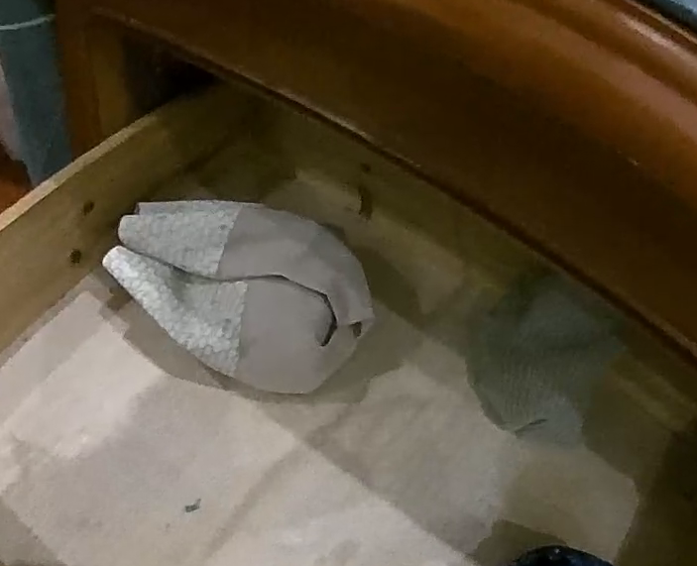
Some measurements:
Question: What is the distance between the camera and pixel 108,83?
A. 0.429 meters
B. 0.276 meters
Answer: B.

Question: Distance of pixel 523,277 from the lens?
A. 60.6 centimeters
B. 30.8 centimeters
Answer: B.

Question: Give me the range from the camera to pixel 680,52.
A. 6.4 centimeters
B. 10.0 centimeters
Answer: B.

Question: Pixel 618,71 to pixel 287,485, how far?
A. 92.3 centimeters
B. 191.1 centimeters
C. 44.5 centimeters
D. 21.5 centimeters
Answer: D.

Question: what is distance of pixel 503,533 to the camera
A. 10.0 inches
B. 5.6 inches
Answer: A.

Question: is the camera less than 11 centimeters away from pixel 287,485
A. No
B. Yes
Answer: A.

